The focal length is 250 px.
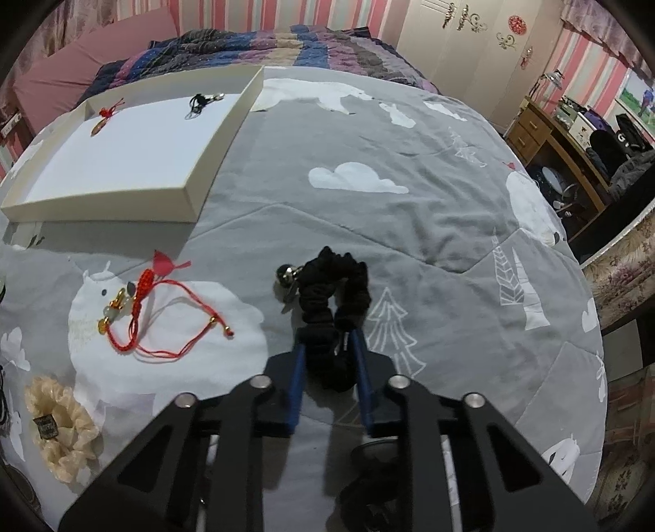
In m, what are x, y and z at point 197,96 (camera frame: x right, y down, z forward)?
(-0.154, -0.202, 0.215)

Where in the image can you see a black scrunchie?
[334,311]

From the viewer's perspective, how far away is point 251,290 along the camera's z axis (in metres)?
0.139

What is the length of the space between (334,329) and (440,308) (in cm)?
8.0

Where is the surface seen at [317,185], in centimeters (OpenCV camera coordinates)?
(-0.9, -6.4, 18.7)

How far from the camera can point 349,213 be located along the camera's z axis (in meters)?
0.178

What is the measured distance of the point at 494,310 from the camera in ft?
0.522

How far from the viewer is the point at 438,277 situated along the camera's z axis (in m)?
0.164

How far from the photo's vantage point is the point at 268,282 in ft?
0.471

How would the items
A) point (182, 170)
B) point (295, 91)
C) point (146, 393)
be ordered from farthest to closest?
point (295, 91) > point (182, 170) > point (146, 393)

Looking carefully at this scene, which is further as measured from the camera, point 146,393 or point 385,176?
point 385,176

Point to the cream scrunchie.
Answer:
(62,430)

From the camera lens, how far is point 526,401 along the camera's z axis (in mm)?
126

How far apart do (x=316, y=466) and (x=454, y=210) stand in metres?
0.216

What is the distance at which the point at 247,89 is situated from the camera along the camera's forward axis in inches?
7.87

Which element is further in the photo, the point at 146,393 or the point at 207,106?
the point at 207,106

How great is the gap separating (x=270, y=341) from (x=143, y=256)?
4.10 inches

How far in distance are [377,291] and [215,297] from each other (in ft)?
0.316

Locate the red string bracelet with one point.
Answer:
(164, 315)

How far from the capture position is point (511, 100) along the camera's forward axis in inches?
66.16
